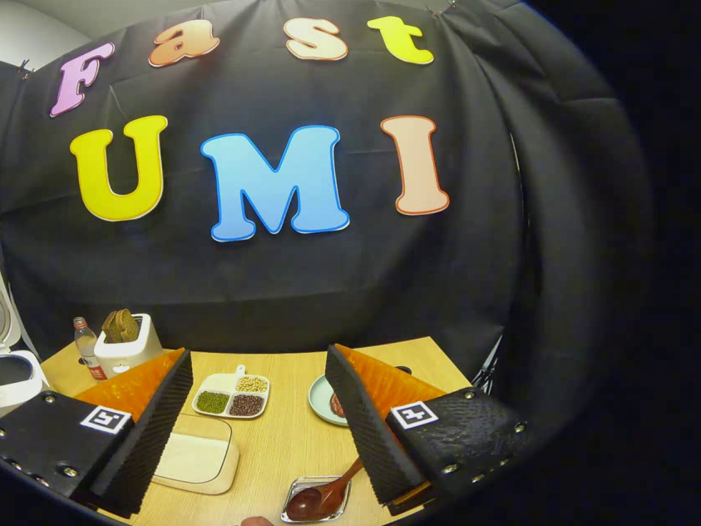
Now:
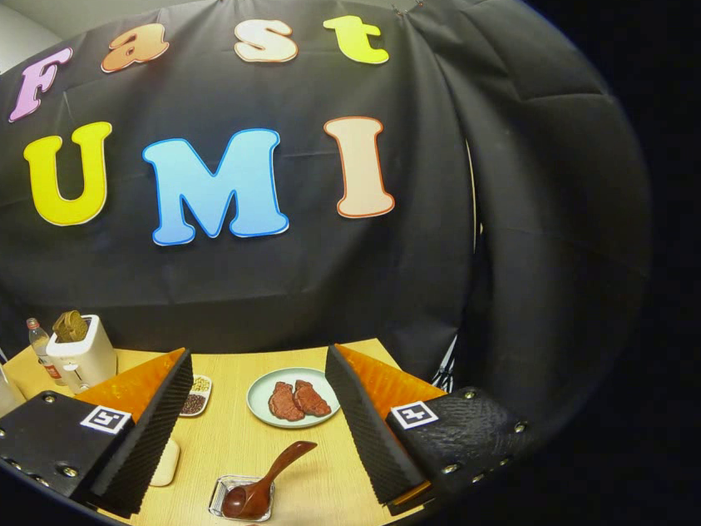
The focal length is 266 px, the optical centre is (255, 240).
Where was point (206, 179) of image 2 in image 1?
[268, 174]
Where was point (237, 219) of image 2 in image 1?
[298, 215]
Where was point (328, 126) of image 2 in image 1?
[384, 124]
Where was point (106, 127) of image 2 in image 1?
[162, 121]
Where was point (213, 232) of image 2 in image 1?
[274, 228]
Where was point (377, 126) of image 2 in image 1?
[431, 125]
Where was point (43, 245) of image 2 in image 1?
[89, 242]
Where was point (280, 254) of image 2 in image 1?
[340, 250]
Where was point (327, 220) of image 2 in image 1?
[386, 217]
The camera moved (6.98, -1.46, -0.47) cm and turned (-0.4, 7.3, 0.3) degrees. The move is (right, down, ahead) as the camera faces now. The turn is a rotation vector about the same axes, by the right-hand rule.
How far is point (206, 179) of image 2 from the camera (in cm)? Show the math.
Match in image 1: (268, 174)
Lens distortion: too large to triangulate
Depth by eye ≈ 62.2 cm
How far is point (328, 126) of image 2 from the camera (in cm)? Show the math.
Match in image 1: (384, 124)
Lens distortion: too large to triangulate
Depth by eye ≈ 60.0 cm
